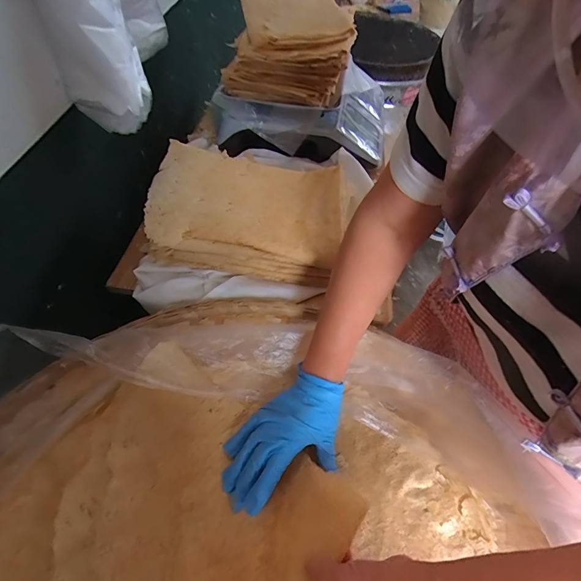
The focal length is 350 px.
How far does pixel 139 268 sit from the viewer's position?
0.541 meters

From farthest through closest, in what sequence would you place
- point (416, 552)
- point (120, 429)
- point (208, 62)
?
1. point (208, 62)
2. point (120, 429)
3. point (416, 552)

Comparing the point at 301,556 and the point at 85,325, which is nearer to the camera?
the point at 301,556

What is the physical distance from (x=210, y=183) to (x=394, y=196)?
30.8cm

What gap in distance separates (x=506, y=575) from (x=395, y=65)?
175.9 centimetres

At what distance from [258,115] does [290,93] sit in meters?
0.073

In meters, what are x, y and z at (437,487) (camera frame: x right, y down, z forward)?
(0.175, 0.234, 0.420)

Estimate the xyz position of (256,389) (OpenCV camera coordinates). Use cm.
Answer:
(-4.5, 13.2, 46.9)

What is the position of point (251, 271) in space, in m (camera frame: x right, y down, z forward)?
(-0.059, -0.030, 0.540)

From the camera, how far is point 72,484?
1.308 ft

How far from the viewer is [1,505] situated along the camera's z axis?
385 millimetres

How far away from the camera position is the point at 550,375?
0.251 metres

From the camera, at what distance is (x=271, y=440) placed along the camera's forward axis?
0.413m

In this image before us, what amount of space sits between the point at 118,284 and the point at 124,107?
0.263 metres

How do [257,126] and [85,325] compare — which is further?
[257,126]

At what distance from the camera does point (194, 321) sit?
50.3cm

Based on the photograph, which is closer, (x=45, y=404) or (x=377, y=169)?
(x=45, y=404)

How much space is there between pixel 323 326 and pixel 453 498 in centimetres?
24.9

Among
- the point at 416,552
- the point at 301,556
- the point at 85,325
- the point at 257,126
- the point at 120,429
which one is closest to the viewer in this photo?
the point at 301,556

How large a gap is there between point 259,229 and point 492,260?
0.336 m

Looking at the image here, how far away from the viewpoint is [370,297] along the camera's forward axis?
0.426 metres

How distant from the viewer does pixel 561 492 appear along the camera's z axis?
0.326 m

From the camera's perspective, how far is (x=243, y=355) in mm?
478
